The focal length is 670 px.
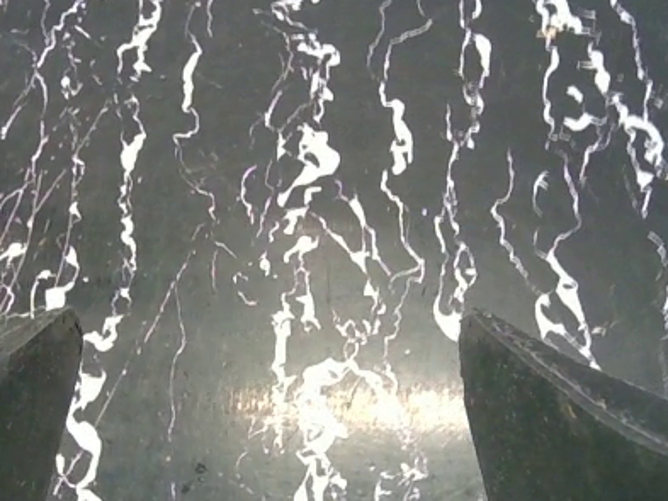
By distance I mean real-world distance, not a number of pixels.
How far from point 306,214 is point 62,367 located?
0.935 ft

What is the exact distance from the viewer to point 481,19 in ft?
1.489

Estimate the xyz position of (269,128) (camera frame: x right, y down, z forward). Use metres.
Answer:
(-0.043, -0.080, 0.436)

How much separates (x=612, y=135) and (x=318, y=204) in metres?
0.182

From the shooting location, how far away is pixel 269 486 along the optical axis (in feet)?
1.169

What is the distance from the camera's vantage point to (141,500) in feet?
1.174

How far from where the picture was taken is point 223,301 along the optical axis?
1.296ft

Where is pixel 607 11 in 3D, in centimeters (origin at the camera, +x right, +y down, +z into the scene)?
(17.9, -15.7, 44.9)

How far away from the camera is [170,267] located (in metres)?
0.406

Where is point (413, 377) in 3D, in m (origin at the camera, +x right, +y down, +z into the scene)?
(0.043, 0.070, 0.372)

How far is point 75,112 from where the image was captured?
453mm

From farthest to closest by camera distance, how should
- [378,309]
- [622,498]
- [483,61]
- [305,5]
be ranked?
[305,5], [483,61], [378,309], [622,498]

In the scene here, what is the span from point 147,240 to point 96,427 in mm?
117

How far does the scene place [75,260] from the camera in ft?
1.351

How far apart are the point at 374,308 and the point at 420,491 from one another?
0.101 m

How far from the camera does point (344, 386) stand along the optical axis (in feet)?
1.222

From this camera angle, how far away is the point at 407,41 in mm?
452

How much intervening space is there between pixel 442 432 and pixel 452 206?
0.132 meters

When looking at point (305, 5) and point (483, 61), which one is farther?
point (305, 5)

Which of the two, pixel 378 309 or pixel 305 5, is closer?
pixel 378 309

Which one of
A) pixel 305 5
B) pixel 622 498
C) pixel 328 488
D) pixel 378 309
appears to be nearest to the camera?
pixel 622 498

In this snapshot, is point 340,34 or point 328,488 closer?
point 328,488

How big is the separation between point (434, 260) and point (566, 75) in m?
0.152
